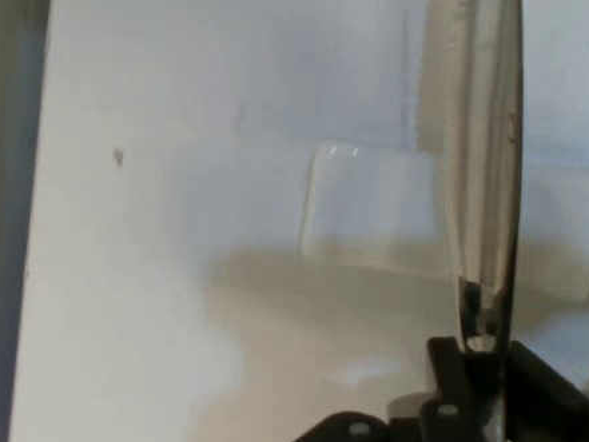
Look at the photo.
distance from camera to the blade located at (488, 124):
17.0 centimeters
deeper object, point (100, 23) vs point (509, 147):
point (100, 23)
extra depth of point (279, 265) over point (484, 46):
6.4 centimeters
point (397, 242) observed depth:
22.0 centimeters
